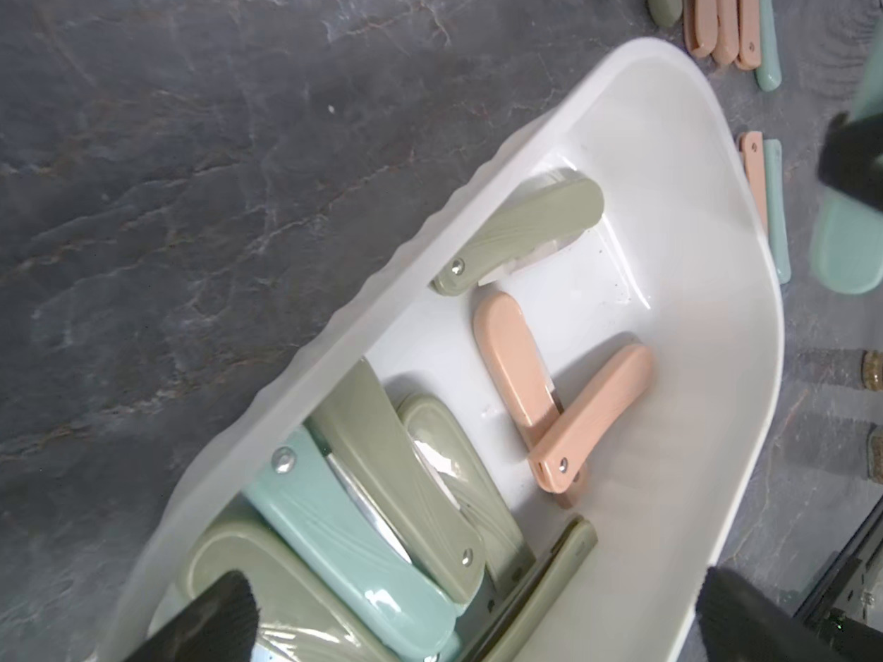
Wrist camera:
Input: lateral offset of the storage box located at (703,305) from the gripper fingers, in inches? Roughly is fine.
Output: Right by 5 inches.
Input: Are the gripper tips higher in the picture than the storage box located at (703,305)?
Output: No.
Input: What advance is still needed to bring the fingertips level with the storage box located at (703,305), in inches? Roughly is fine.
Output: Approx. 6 inches.
